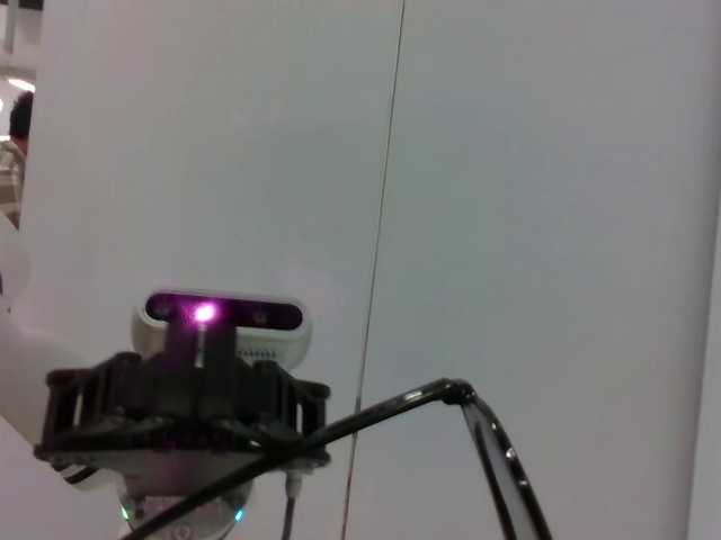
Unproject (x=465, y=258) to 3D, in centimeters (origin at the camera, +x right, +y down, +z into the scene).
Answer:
(9.8, -1.4, 68.5)

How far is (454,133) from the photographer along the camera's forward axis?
2.270 ft

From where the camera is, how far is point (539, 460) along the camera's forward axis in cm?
67.3

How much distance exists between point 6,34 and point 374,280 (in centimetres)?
345.8

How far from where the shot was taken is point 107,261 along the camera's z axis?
70.5cm

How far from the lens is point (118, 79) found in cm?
71.6

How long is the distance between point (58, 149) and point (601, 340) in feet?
1.924

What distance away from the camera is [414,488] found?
2.272ft

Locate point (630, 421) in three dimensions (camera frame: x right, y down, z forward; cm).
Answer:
(25.5, 14.6, 67.1)

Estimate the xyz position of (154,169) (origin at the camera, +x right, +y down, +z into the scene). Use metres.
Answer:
(-0.220, -0.106, 0.708)

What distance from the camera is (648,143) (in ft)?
2.232

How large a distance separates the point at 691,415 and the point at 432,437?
0.251 m

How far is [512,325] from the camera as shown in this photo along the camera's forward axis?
680 millimetres

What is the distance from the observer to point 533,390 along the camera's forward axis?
0.677 metres

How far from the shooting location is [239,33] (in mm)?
711

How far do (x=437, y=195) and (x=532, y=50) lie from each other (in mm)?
174

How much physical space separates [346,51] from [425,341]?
12.13 inches

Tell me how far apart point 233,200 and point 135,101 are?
0.146 metres
